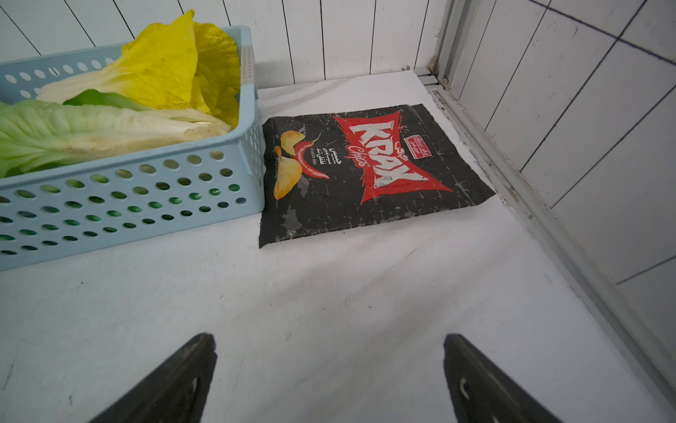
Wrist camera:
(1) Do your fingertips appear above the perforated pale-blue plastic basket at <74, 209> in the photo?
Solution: no
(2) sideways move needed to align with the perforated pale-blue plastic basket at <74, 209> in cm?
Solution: 18.0 left
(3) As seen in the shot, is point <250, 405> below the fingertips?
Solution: yes
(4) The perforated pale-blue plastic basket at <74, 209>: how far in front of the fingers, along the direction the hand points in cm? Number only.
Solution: 8.5
